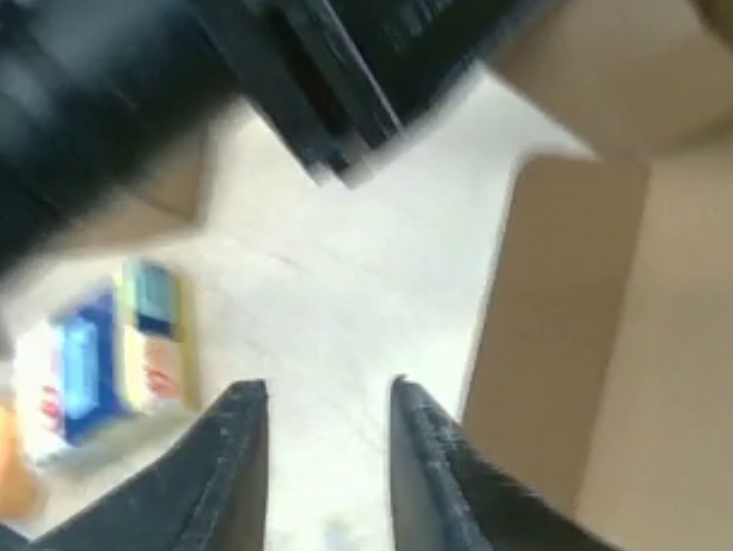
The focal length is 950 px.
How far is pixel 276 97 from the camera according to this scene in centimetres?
22.7

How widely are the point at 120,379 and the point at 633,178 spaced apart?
0.923ft

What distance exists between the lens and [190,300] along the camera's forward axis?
0.510m

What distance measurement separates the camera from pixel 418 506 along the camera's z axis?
10.2cm

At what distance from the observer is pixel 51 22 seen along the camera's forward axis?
0.705 feet

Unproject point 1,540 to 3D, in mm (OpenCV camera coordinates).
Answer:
(-237, 172, 599)

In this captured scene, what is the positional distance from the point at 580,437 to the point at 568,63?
122mm

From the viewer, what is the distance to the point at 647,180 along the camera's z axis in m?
0.329

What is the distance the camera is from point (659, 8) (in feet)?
0.888

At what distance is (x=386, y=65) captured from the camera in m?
0.239

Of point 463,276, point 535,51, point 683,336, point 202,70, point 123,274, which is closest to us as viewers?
point 202,70

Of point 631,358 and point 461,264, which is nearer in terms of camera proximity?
point 631,358

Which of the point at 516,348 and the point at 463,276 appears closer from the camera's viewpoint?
the point at 516,348

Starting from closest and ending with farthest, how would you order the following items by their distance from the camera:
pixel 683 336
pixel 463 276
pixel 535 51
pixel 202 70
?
1. pixel 202 70
2. pixel 535 51
3. pixel 683 336
4. pixel 463 276

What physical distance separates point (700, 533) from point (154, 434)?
0.301 m

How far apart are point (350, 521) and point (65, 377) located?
21.1 centimetres

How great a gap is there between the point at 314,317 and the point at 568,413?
0.154 m

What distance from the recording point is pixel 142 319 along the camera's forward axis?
48.6 centimetres

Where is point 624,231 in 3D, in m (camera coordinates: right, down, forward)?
(0.087, -0.015, 0.324)

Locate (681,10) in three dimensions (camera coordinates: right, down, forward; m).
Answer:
(0.089, -0.075, 0.271)

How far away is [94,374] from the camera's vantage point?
0.497 meters

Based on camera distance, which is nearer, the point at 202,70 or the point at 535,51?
the point at 202,70

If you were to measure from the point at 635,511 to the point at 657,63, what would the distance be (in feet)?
0.460
